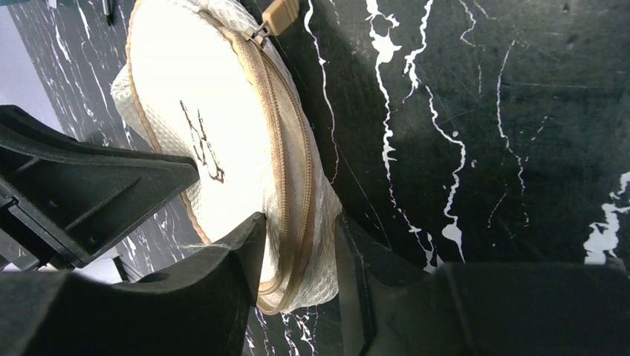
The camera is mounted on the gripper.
> What's the distance to the spot at (146, 75) from the camera position?
a) 4.6 cm
b) 9.3 cm
c) 18.9 cm
c) 18.9 cm
> Quick one: depth of the spot at (111, 215)?
a) 198.9 cm
b) 91.8 cm
c) 19.6 cm
d) 42.4 cm
c) 19.6 cm
> Which one's further back, the spot at (171, 176) or the spot at (482, 47)?
a) the spot at (171, 176)
b) the spot at (482, 47)
a) the spot at (171, 176)
> hey which is further back, the spot at (447, 154) or the spot at (114, 67)
a) the spot at (114, 67)
b) the spot at (447, 154)
a) the spot at (114, 67)
> So how far away from us is the spot at (273, 110) in this picture?
a) 2.7 cm
b) 5.7 cm
c) 12.2 cm
d) 1.3 cm
c) 12.2 cm
> Distance between the spot at (111, 215) and the spot at (447, 154) please
a) 19.3 cm
b) 40.2 cm
a) 19.3 cm
> How much is the distance from the spot at (482, 47) to the spot at (171, 176)?
a) 18.6 cm
b) 9.1 cm
c) 13.0 cm
a) 18.6 cm
